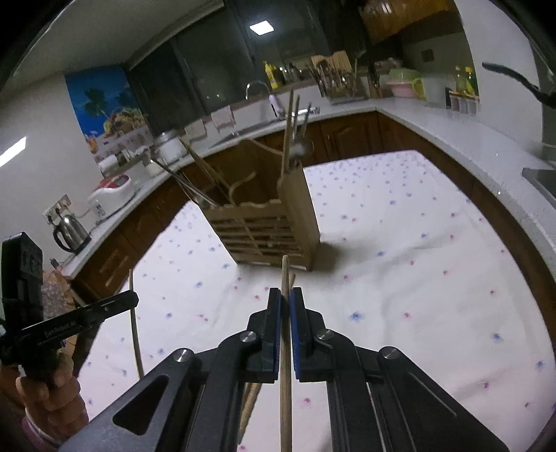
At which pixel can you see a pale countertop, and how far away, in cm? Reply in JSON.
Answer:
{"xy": [451, 128], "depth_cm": 43.9}

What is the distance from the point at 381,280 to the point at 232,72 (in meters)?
2.106

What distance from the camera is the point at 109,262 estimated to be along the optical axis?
0.842 metres

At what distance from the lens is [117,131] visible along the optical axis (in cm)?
142.2

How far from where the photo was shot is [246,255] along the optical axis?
13.29 inches

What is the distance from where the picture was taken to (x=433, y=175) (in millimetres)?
366

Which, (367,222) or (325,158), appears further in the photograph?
(325,158)

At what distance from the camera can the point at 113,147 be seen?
1.395 metres

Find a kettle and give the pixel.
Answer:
(70, 231)

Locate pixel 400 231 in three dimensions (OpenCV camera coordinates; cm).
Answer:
(17.9, -1.0, 29.0)

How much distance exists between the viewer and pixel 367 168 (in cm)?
48.9

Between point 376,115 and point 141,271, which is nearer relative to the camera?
point 141,271

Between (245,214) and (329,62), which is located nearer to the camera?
(245,214)

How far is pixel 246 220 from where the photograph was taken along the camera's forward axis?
11.01 inches

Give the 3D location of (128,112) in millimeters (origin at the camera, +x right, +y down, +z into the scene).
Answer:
(-1628, -1334, 1516)

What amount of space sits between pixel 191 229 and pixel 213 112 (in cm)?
179.1

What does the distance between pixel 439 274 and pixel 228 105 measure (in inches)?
83.38

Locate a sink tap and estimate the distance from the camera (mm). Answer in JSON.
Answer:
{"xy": [274, 104], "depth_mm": 1420}

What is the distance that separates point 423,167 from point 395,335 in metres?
0.402

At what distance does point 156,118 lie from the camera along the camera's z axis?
5.995ft
